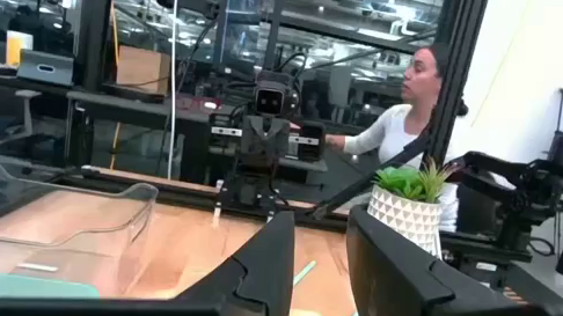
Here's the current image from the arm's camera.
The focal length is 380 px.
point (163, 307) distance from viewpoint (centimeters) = 3.4
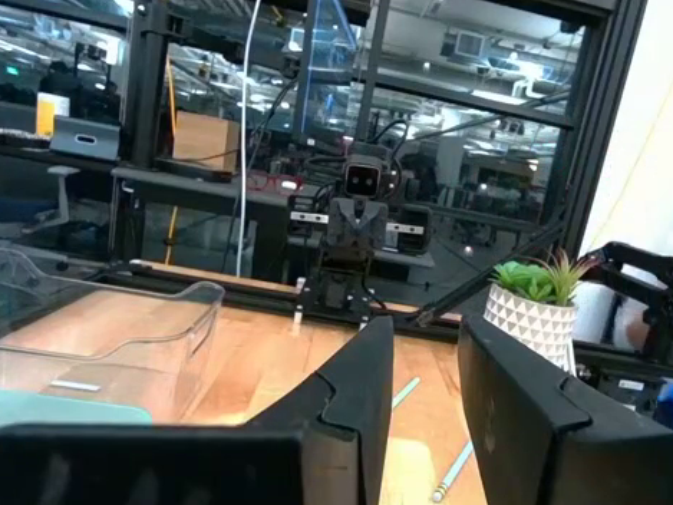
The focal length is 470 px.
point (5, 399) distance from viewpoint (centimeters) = 34.7
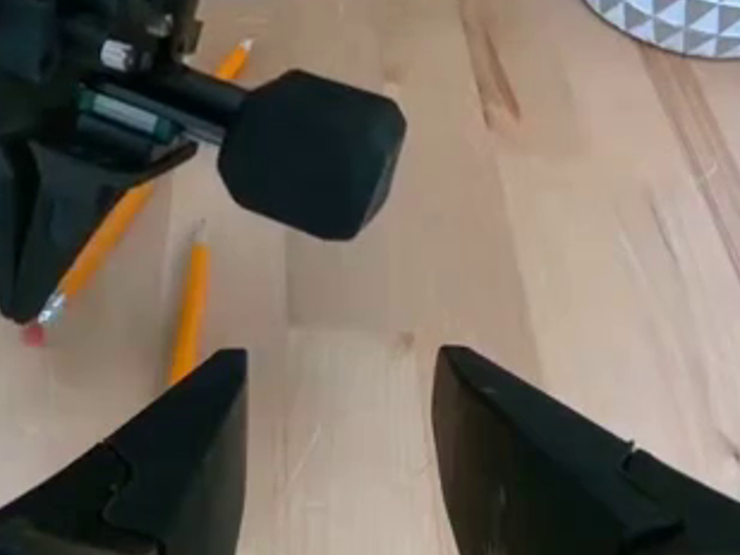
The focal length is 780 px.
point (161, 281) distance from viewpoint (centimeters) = 28.5
